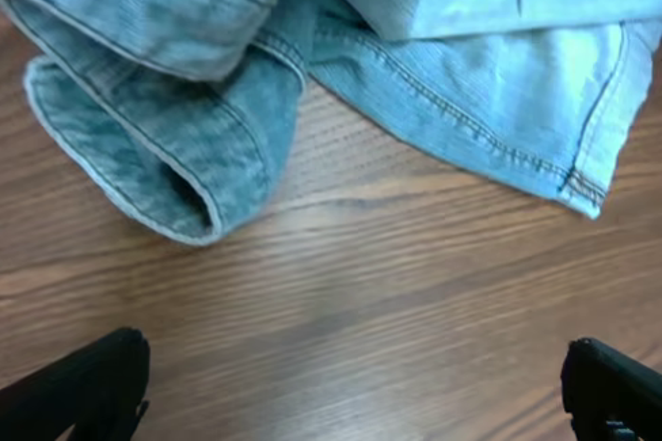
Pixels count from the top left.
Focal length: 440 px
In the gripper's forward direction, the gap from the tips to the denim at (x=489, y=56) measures 226 mm.
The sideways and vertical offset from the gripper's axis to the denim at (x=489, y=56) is 84 mm to the right and 29 mm up.
